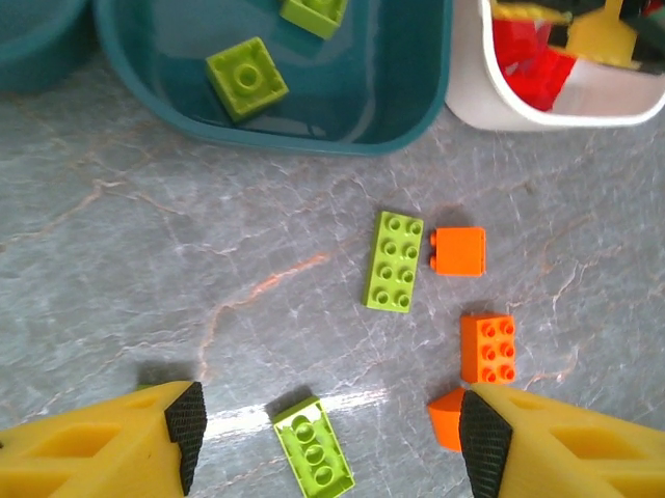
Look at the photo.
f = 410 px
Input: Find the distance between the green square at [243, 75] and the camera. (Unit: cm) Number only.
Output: 22.0
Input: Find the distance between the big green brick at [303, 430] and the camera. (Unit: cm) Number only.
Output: 25.1
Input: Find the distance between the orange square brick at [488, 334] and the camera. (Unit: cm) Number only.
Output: 28.4
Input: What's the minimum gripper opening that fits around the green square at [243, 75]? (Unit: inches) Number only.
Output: 1.4
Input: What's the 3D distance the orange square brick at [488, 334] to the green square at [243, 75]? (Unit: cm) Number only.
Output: 22.9
